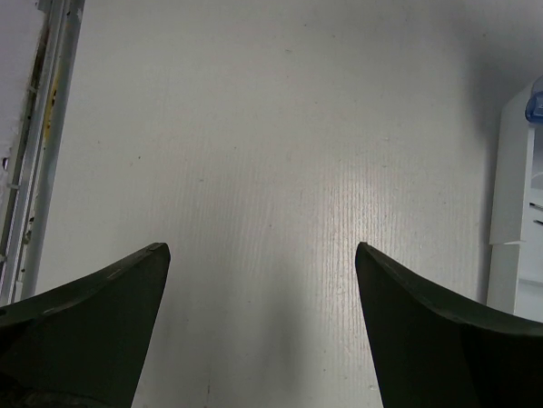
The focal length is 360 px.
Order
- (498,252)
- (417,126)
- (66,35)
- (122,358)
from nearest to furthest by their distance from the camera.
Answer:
(122,358), (498,252), (417,126), (66,35)

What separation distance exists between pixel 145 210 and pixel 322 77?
0.648 ft

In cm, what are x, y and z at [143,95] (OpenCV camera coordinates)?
(-11.9, -10.0, 33.1)

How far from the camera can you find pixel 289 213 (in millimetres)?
303

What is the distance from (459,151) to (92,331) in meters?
0.31

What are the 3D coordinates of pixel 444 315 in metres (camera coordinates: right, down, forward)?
(0.037, 0.024, 0.075)

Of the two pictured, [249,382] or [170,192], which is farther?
[170,192]

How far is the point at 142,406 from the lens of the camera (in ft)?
0.91

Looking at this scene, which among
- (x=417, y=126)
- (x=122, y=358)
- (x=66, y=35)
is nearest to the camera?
(x=122, y=358)

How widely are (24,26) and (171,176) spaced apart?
0.21 metres

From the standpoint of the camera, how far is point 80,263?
0.30 m

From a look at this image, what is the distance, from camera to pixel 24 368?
65 millimetres

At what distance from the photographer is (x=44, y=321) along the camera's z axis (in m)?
0.07

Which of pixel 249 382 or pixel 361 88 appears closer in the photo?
pixel 249 382

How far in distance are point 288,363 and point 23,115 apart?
324 mm

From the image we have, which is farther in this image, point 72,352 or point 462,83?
point 462,83

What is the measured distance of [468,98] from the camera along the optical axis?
0.31 metres

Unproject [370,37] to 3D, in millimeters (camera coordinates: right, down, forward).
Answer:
(92, -154, 331)

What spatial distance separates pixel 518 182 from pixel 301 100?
18.6 cm

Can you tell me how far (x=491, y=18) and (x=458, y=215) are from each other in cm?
19.1

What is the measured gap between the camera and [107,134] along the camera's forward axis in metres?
0.33

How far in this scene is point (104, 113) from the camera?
1.082ft

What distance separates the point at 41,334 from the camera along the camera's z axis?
0.07 m
